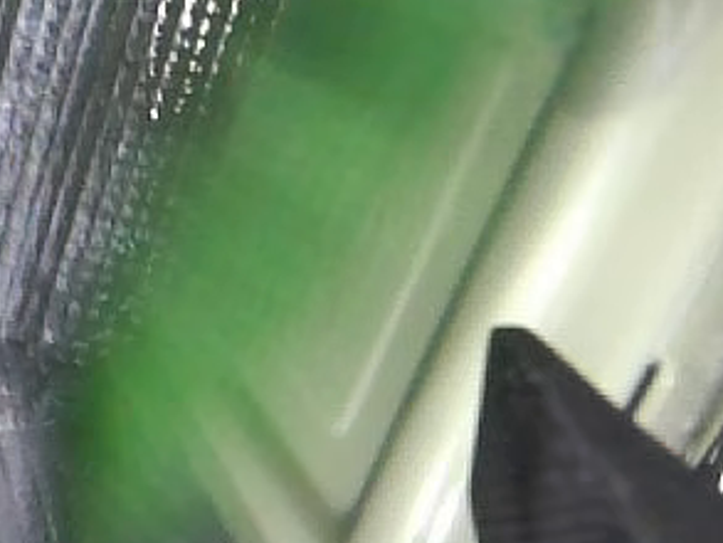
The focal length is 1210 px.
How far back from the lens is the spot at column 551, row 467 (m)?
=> About 0.096 metres.
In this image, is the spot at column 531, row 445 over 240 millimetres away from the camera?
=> Nope.
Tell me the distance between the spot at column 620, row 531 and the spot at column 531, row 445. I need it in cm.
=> About 1.4 centimetres.
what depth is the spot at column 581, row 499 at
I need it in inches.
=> About 3.6 inches.
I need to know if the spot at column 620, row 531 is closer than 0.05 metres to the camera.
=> Nope.
